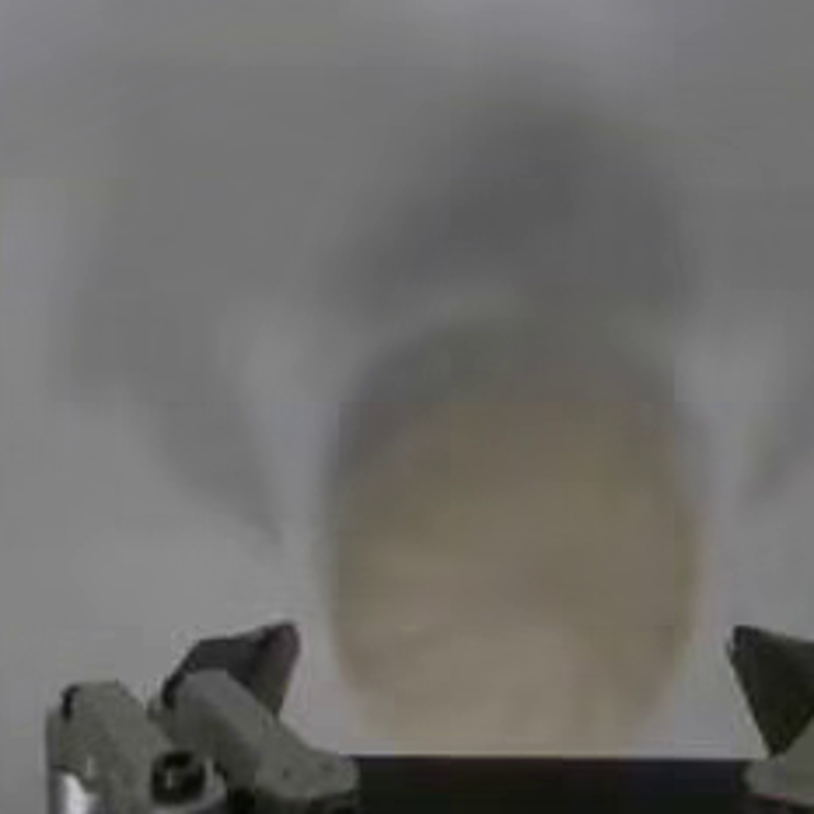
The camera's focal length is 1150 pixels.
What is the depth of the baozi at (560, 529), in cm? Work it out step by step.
Real size ≈ 8.7 cm
Edges: (327, 540), (700, 523)
Size in the image = √((700 − 327)² + (540 − 523)²) = 373 px
Depth = focal length × real size / size in the image = 1150 × 8.7 / 373 = 26.8 cm
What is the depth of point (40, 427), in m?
0.248
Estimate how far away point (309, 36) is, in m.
0.250
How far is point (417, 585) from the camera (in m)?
0.261
